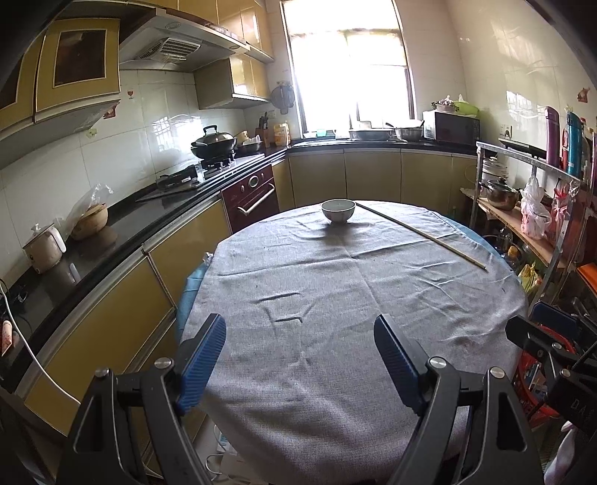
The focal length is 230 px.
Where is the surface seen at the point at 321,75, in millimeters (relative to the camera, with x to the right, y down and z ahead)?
(226, -1764, 1727)

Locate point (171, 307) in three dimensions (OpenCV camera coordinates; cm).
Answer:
(-38.8, 15.7, 61.4)

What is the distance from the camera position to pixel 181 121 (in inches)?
48.43

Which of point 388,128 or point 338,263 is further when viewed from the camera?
point 388,128

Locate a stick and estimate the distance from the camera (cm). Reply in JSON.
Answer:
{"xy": [422, 233], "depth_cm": 61.8}

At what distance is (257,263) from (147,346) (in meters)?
0.403

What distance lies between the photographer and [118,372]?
0.390 meters

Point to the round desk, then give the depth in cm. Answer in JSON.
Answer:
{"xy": [335, 299], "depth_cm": 45.1}

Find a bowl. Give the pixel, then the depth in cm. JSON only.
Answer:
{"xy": [337, 210], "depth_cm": 75.4}

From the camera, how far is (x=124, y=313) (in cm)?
44.1

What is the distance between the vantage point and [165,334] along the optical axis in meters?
0.578

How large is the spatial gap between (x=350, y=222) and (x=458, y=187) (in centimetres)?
131.2

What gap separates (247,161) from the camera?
120.0 cm

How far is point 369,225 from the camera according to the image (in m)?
0.707

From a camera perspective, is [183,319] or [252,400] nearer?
[252,400]

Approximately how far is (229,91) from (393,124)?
4.529ft

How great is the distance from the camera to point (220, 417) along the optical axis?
26.9 centimetres

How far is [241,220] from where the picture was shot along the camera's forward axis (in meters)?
1.019

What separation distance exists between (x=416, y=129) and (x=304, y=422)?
2.074 meters

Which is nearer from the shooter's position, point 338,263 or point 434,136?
point 338,263
